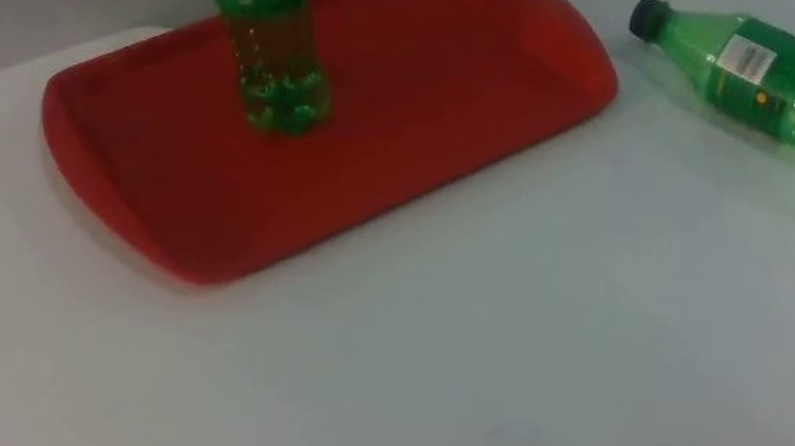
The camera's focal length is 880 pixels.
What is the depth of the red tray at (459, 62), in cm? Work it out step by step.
Physical span ≈ 37.3 cm
Edges: (83, 198), (580, 17)
Span in the image = sqrt((580 - 83)^2 + (198 - 17)^2) = 529 px
Depth = focal length * physical span / span in the image = 880 * 37.3 / 529 = 62.0 cm
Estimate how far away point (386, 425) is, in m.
0.460
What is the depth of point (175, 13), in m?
0.722
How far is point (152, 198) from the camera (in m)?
0.567
